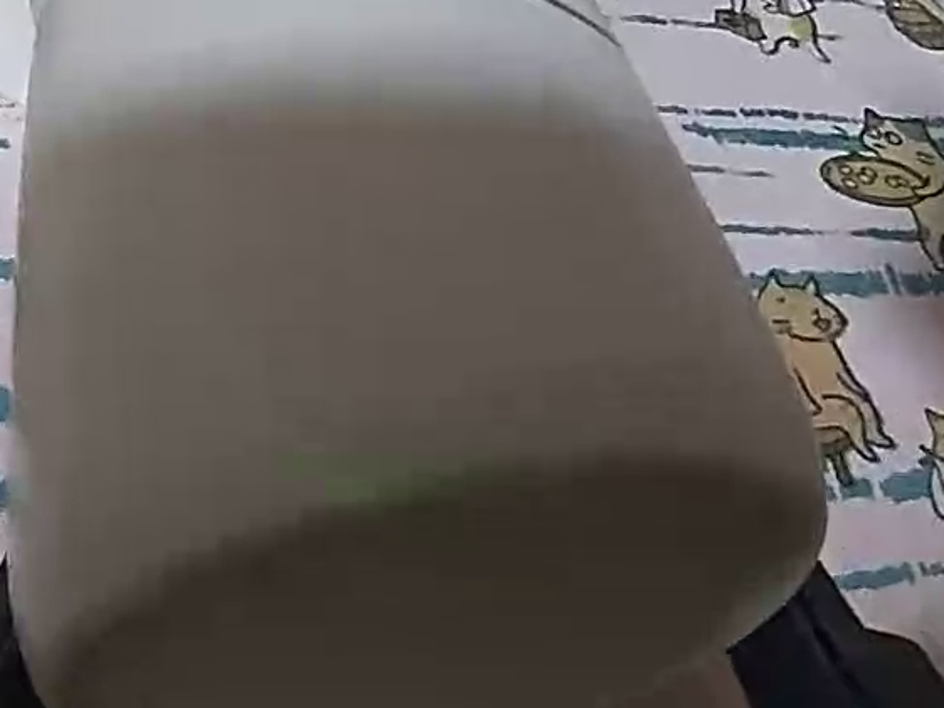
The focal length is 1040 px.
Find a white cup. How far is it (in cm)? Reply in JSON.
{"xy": [360, 212], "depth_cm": 7.5}
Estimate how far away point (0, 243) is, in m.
0.17
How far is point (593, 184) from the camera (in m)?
0.08
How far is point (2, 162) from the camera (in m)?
0.18
